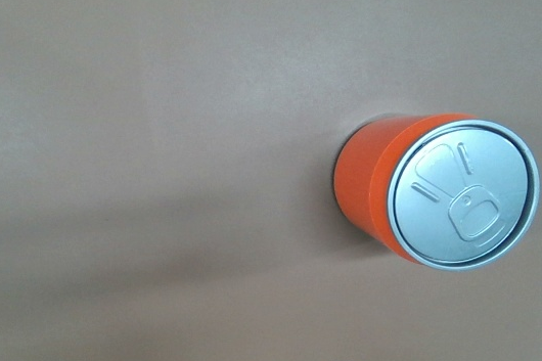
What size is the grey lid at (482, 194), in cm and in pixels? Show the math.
Physical span ≈ 16.7 cm
Edges: (389, 194), (538, 194)
Span in pixels = 538 - 389 = 149 px
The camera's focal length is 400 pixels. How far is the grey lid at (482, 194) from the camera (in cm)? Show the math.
Distance from the camera = focal length × physical span / span in pixels = 400 × 16.7 / 149 = 44.8 cm
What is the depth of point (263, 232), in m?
0.633
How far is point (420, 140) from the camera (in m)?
0.412
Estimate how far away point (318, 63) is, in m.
0.575
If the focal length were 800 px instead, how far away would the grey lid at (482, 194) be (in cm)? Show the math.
Distance from the camera = focal length × physical span / span in pixels = 800 × 16.7 / 149 = 89.7 cm
